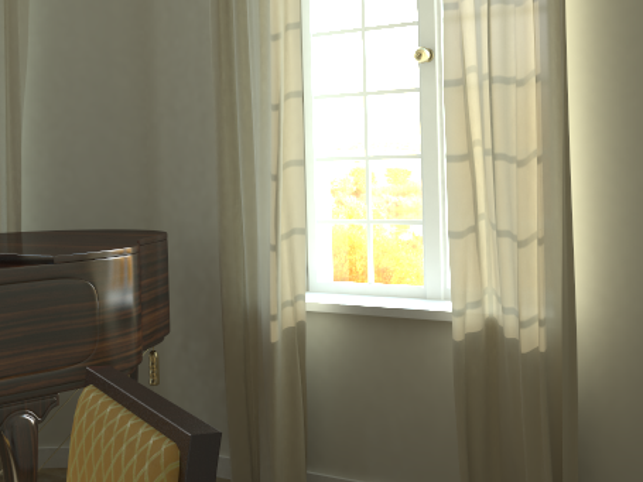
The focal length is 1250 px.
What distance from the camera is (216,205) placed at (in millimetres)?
5544

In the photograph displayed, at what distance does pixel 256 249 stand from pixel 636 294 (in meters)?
1.68

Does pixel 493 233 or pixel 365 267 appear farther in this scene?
pixel 365 267

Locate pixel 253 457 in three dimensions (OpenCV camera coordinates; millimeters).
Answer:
(-305, 962, 5625)

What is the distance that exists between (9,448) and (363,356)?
6.16ft

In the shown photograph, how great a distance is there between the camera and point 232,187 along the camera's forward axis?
18.2 ft

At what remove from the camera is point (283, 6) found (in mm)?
5272

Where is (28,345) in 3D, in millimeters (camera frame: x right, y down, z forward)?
(-939, 338, 3975)

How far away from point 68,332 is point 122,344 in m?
0.29

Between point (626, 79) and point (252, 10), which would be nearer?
point (626, 79)

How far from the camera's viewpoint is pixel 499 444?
4.96 meters

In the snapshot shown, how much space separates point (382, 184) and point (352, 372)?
2.82 ft

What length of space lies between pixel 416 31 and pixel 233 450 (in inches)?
78.8

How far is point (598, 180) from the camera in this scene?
472cm

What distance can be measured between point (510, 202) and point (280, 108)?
1.10 metres

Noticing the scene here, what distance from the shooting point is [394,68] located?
220 inches

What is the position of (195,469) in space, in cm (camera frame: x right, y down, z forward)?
(-18, 32, 176)

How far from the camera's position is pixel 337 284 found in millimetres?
5836

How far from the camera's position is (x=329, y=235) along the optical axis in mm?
5863

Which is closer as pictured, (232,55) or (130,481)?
(130,481)

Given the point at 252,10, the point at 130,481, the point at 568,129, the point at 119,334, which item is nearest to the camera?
the point at 130,481

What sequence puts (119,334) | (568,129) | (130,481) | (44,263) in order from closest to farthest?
(130,481)
(44,263)
(119,334)
(568,129)

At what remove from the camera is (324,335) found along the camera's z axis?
5520 millimetres
